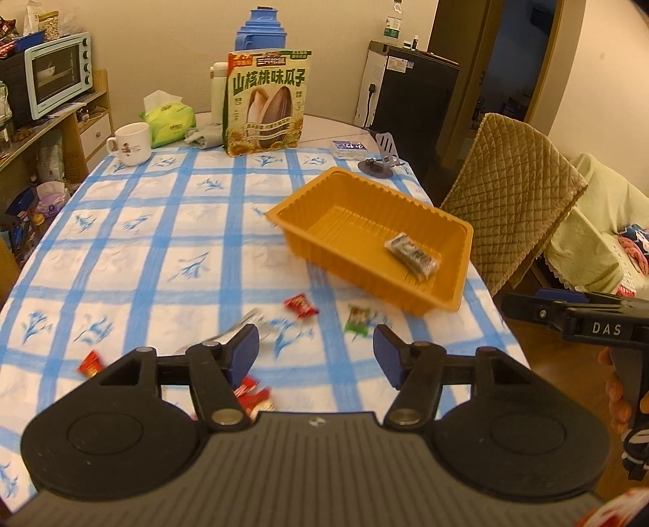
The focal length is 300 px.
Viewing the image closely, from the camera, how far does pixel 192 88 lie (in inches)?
45.37

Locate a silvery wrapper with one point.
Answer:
(239,328)

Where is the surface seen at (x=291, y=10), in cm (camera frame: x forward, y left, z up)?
(95.4, 10.6, 103.0)

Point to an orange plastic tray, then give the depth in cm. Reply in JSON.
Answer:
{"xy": [454, 226], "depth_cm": 47.7}

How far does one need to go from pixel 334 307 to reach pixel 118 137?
588 millimetres

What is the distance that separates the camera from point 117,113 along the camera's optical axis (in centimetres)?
114.0

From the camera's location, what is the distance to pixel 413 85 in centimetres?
95.5

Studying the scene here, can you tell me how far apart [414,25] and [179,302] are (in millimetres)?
1383

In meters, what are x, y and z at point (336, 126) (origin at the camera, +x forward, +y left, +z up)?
(0.902, -0.062, 0.414)

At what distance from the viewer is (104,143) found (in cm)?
112.8

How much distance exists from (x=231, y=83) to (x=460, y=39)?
102.91 inches

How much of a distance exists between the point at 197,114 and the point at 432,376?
3.370 ft

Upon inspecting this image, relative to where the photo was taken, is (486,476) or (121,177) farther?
(121,177)

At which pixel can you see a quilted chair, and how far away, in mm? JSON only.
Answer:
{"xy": [511, 190], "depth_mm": 788}

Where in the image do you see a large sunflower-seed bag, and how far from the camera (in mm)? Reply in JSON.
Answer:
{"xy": [266, 103], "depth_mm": 608}

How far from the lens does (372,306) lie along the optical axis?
399mm

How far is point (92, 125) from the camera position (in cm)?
98.2

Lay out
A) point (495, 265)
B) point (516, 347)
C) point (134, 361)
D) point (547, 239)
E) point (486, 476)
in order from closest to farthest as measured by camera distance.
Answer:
point (486, 476) → point (134, 361) → point (516, 347) → point (547, 239) → point (495, 265)

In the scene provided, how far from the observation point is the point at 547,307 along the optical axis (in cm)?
16.5

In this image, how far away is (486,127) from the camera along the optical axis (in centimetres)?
84.4

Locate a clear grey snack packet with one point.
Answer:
(412, 256)

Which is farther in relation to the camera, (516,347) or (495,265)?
(495,265)
